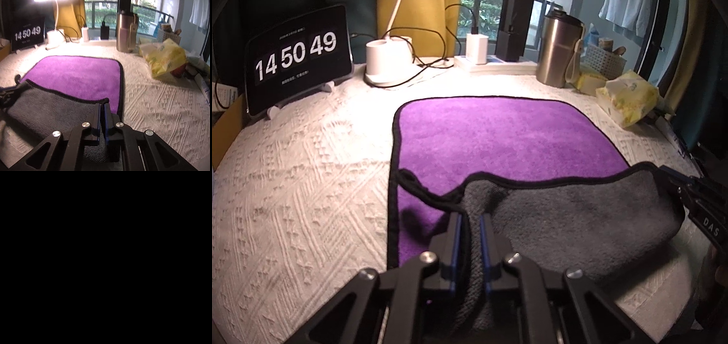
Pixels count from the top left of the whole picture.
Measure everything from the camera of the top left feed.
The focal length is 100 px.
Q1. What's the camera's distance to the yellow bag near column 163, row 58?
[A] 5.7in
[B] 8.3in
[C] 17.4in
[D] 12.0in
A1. B

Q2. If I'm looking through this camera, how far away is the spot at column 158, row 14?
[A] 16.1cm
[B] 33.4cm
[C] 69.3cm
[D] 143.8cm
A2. D

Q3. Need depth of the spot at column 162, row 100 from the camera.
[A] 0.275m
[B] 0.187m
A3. B

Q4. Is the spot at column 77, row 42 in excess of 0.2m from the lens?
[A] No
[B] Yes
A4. B

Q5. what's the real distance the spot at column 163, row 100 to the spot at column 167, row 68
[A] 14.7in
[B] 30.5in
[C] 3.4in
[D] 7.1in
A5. C

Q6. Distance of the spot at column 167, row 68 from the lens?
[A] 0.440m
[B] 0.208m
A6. B

